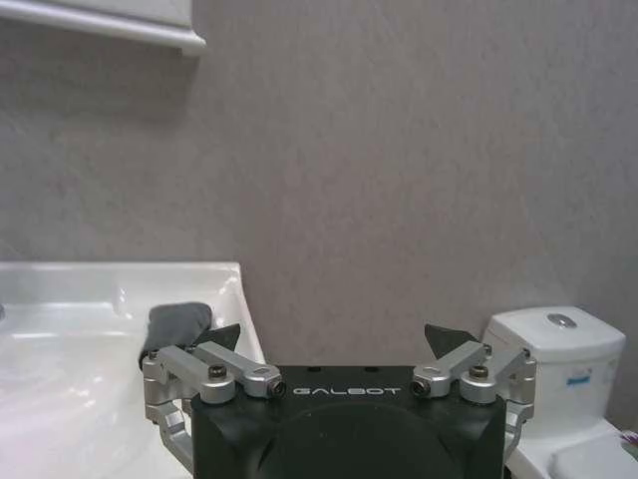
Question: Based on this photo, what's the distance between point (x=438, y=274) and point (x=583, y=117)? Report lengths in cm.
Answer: 52.4 cm

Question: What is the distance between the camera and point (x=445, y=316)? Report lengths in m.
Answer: 1.012 m

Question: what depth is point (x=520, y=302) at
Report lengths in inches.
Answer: 42.7 in

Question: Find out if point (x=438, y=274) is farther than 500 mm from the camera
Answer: yes

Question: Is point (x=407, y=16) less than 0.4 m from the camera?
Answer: no

